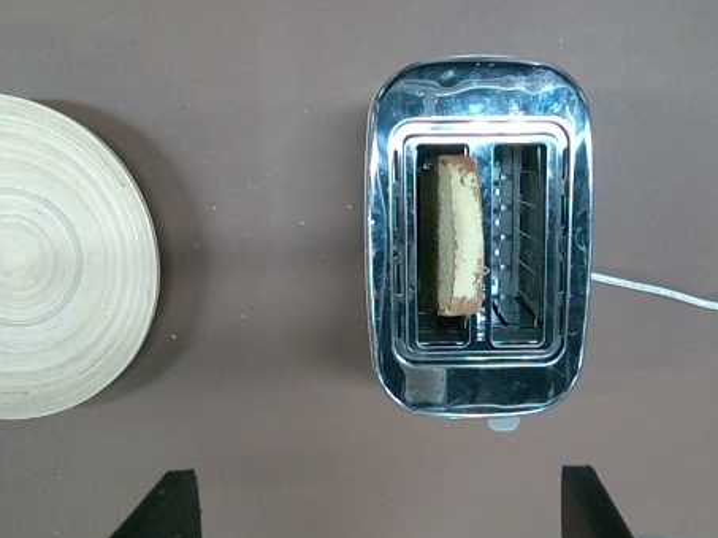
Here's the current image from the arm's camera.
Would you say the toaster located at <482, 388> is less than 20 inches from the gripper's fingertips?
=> yes
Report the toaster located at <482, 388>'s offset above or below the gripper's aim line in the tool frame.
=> 2.5 inches down
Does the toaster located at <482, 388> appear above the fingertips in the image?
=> yes
